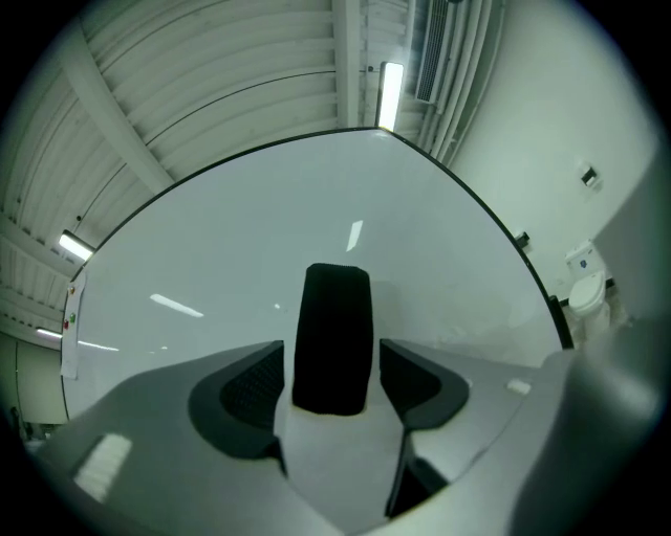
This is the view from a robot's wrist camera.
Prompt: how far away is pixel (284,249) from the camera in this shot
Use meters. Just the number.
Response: 0.146

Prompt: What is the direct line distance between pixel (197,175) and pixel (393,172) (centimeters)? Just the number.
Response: 34.5

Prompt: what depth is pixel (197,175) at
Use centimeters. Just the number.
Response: 21.3

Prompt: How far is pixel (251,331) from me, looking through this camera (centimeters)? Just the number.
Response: 11.3

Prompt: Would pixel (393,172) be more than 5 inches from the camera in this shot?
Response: Yes

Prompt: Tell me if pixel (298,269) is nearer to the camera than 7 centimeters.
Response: No

